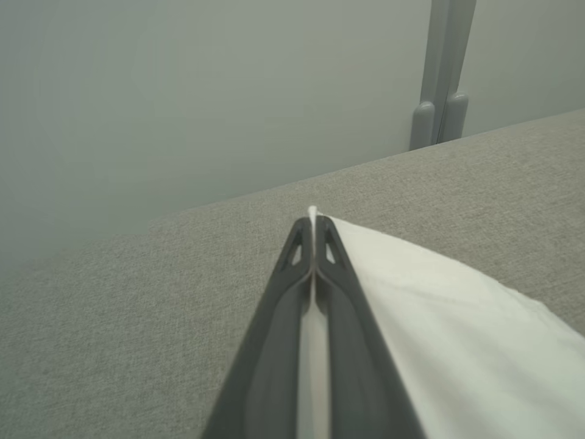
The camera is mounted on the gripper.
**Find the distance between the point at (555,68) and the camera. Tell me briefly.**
From the viewpoint of this photo, the point at (555,68) is 50.6 centimeters away.

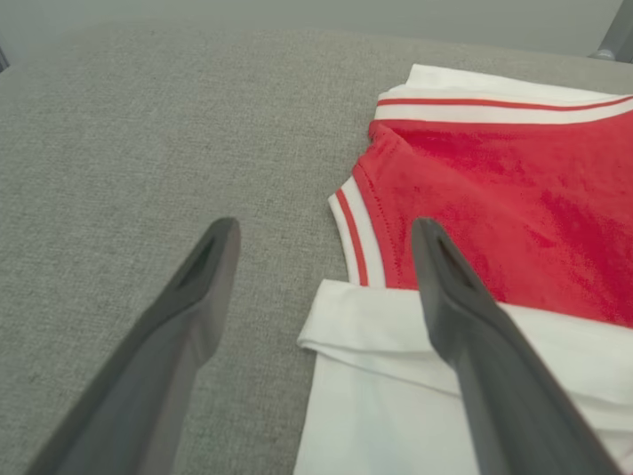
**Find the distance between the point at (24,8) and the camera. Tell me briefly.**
From the viewpoint of this photo, the point at (24,8) is 64.0 centimeters away.

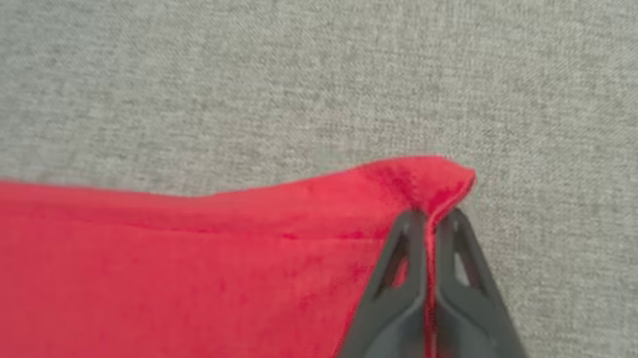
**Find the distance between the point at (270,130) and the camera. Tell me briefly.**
From the viewpoint of this photo, the point at (270,130) is 12.8 centimeters away.

